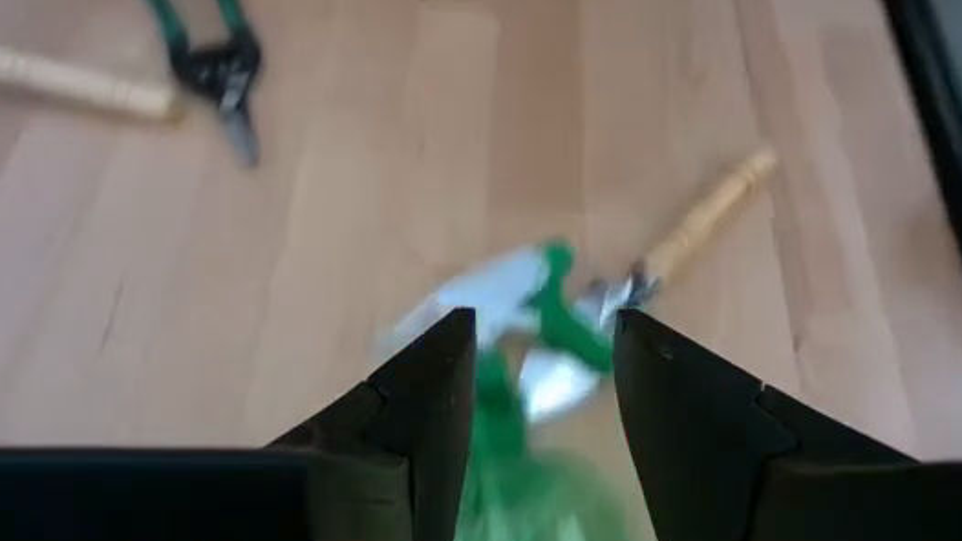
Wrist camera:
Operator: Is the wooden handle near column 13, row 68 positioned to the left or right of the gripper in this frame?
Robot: left
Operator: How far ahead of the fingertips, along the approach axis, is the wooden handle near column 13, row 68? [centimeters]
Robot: 20.6 centimeters
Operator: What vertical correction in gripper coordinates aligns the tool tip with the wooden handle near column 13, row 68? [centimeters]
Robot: 3.2 centimeters up
